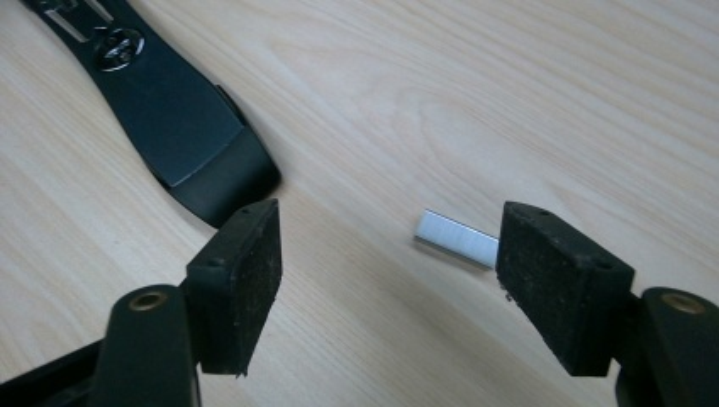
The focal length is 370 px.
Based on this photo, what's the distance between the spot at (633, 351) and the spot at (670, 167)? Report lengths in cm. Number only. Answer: 13.7
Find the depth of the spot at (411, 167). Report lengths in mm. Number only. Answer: 171
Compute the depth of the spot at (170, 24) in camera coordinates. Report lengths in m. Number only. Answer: 0.208
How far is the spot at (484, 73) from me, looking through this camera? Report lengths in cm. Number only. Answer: 18.0
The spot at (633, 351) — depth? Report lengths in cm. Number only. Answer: 6.4
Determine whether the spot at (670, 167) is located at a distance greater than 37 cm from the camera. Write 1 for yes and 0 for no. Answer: 0
